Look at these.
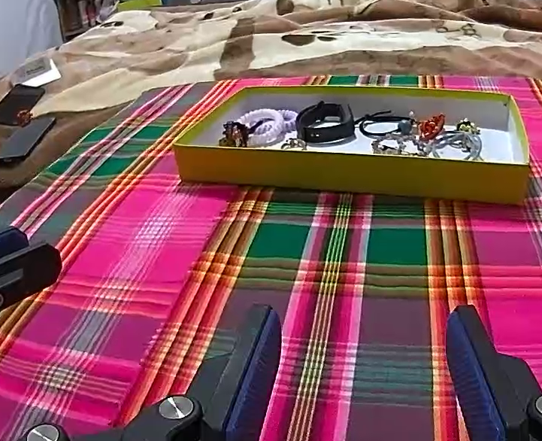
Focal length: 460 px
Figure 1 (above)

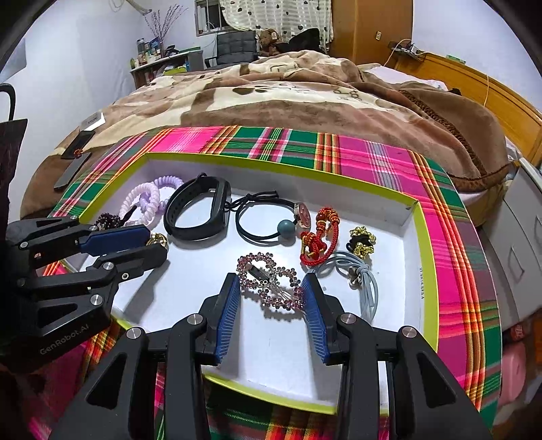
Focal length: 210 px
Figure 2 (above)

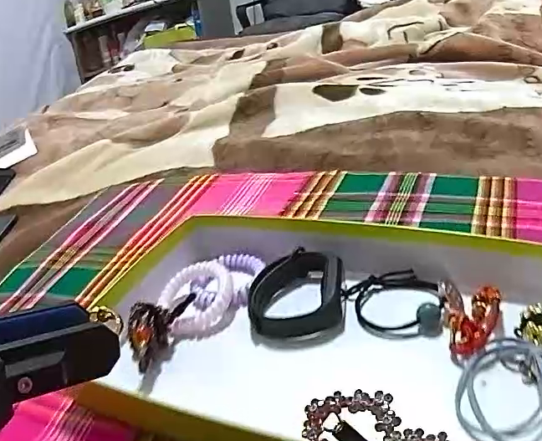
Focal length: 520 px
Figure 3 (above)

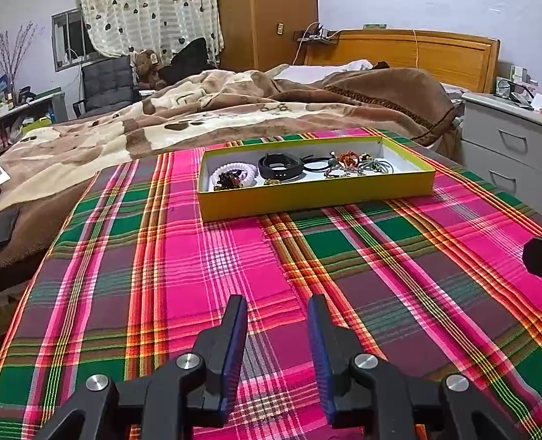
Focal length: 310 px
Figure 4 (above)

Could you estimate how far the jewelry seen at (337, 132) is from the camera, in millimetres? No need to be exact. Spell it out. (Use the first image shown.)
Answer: four hundred eight millimetres
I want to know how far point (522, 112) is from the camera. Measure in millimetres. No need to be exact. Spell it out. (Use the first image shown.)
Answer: four hundred twenty-seven millimetres
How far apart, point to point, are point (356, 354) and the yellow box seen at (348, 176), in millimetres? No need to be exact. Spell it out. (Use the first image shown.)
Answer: one hundred fifty-one millimetres
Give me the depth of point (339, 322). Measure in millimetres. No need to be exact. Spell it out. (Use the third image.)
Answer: two hundred seventy-four millimetres
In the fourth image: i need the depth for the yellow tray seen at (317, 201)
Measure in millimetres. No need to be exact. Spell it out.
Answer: three hundred twenty-three millimetres
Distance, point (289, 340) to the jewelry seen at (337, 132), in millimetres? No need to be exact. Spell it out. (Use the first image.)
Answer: two hundred thirty-one millimetres
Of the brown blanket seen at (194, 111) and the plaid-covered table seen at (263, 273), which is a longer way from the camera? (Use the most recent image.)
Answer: the brown blanket
